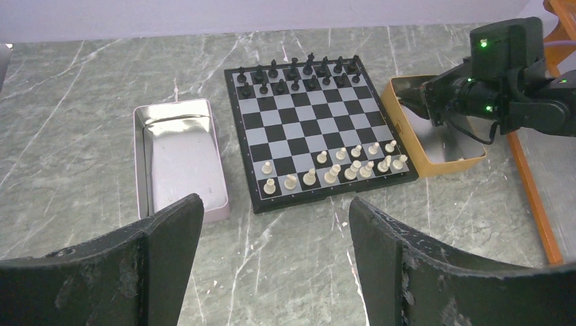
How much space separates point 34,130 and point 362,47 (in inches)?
25.22

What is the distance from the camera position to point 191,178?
45.7cm

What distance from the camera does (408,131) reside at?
1.655 ft

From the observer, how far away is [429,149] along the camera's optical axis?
526 millimetres

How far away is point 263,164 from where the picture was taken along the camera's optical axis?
46.7 cm

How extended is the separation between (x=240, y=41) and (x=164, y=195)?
36.5cm

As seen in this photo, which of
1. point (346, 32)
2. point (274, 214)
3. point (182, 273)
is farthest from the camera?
point (346, 32)

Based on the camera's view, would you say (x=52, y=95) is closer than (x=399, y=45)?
Yes

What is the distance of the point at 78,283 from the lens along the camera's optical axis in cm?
6.0

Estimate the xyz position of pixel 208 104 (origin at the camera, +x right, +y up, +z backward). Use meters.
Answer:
(-0.127, 0.097, -0.474)

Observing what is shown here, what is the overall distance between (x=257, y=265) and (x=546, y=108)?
403mm

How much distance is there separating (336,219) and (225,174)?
7.45 inches

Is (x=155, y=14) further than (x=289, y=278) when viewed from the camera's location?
Yes

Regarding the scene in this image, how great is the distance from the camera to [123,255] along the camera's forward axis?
78 mm

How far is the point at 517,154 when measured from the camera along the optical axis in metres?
0.537

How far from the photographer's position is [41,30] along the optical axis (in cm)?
53.9

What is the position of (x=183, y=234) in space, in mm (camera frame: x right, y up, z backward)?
(-42, -28, -119)
